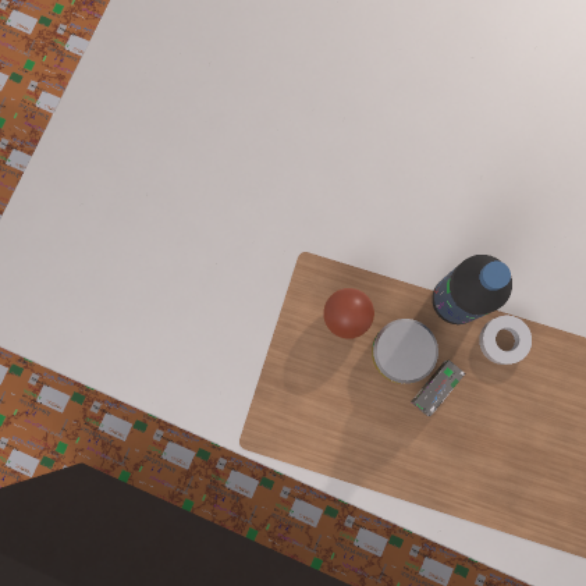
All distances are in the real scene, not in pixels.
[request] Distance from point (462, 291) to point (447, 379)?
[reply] 5.5 inches
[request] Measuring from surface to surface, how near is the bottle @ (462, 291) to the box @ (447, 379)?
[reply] 2.0 inches
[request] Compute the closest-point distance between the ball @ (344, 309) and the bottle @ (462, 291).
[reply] 3.3 inches
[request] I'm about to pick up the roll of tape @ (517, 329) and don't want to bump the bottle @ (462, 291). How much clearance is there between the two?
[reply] 0.6 inches
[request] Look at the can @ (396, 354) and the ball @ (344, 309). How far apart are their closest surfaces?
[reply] 0.5 inches
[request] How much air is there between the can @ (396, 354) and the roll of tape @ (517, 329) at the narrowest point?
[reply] 2.5 inches
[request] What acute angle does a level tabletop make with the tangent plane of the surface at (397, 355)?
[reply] 0 degrees
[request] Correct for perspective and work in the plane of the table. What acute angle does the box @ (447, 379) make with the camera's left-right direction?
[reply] 49 degrees
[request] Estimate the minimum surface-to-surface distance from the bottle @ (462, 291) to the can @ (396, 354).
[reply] 1.1 inches
